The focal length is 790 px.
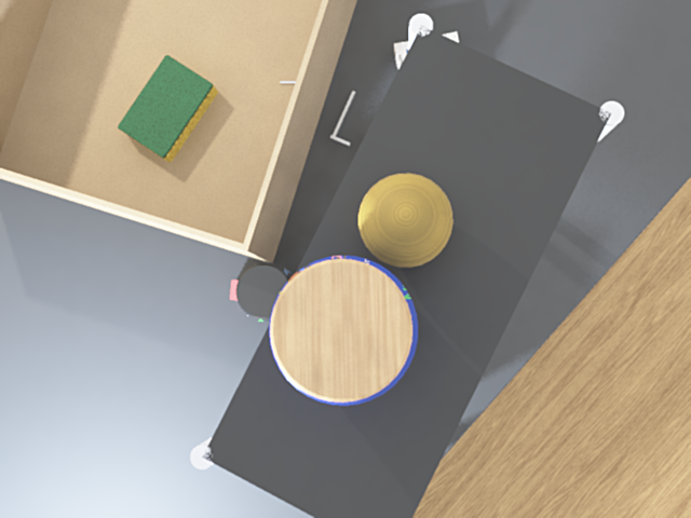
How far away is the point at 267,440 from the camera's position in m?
0.586

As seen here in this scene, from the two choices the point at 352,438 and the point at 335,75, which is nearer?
the point at 352,438

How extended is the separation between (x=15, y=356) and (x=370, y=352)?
734 millimetres

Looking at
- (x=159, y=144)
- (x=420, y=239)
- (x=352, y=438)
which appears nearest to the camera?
(x=420, y=239)

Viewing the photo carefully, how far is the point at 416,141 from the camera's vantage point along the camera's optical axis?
59.7 centimetres

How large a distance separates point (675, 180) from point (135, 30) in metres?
0.725

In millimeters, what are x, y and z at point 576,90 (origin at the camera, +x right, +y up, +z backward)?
(294, 216, -1004)

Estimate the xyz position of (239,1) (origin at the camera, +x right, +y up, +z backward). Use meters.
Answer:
(-0.141, 0.341, -1.041)

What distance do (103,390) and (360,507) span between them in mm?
543

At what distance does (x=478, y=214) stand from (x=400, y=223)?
90 millimetres

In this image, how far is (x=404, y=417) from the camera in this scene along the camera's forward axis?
58.1cm

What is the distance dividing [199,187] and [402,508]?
1.888ft

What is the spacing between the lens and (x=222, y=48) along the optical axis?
1.037 metres

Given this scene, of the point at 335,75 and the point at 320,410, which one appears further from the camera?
the point at 335,75

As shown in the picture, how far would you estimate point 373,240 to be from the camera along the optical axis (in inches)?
21.29

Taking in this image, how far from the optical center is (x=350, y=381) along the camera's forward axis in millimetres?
445

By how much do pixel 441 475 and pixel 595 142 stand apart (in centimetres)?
127.4

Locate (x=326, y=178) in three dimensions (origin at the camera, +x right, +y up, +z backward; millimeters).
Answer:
(-24, 104, -1017)

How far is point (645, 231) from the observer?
1.744m

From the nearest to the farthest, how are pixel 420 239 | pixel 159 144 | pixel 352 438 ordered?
pixel 420 239 → pixel 352 438 → pixel 159 144

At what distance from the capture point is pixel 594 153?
0.996 meters

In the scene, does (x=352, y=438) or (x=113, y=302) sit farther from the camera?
(x=113, y=302)

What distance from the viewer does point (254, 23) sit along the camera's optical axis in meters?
1.037
